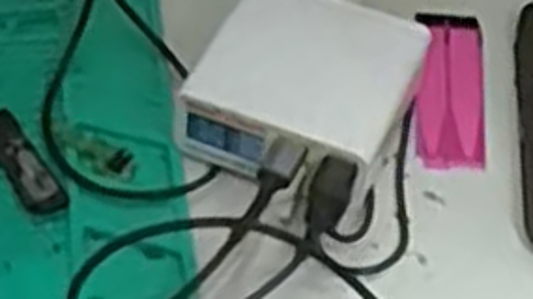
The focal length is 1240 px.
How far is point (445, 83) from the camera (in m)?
0.583
